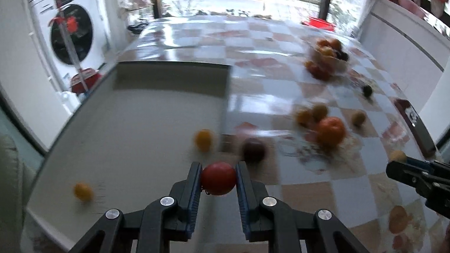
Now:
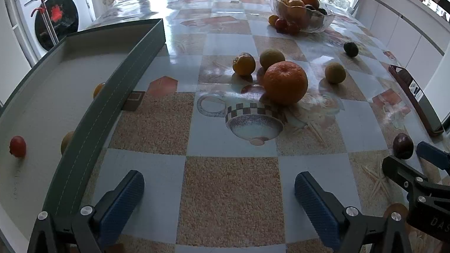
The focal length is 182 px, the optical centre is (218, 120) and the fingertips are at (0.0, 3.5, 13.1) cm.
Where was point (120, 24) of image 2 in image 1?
[186, 63]
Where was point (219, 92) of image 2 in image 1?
[290, 137]
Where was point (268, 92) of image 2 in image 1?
[320, 137]
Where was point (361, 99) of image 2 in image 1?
[375, 136]
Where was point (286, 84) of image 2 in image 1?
[335, 134]
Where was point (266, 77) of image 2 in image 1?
[321, 128]
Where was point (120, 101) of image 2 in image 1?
[219, 144]
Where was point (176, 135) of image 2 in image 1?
[269, 171]
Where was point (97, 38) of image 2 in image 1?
[154, 71]
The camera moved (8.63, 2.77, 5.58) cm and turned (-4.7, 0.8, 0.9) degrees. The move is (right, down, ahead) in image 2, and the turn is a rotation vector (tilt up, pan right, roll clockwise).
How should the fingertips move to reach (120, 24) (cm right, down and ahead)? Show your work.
Match in image 1: (186, 63)
Lens distortion: too large to triangulate
Estimated depth ≈ 20.9 cm
Right of the camera ≈ -14.4 cm
Down from the camera ≈ -14.0 cm
From the fingertips = (right, down, depth) - fingertips = (-14.4, -14.0, 20.9) - (0.0, 3.5, 13.1) = (-14.4, -17.5, 7.8) cm
Would closing now pinch that exact spot? no
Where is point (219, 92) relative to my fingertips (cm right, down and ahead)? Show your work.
Match in image 1: (290, 137)
Lens distortion: small
Corrected for the turn = (290, 137) rotated by (4.7, -0.8, -0.9) degrees = (287, 121)
Parallax in x = 287 - 219 = 68 px
Pixels from centre = 287 - 218 = 69 px
Depth = (focal length × move right - pixels from centre × move ahead) / parallax = (182 × 8.63 - 69 × 5.58) / 68 = (1570.66 - 385.02) / 68 = 1185.64 / 68 = 17.4 cm
Right of the camera = (x - centre x) × depth / focal length = (219 - 218) × 17.4 / 182 = 0.1 cm
Down from the camera = (y - centre y) × depth / focal length = (92 - 120) × 17.4 / 182 = -2.7 cm
From the fingertips = (right, down, depth) - fingertips = (0.1, -2.7, 17.4) - (0.0, 3.5, 13.1) = (0.1, -6.2, 4.3) cm
Would closing now pinch that exact spot? no
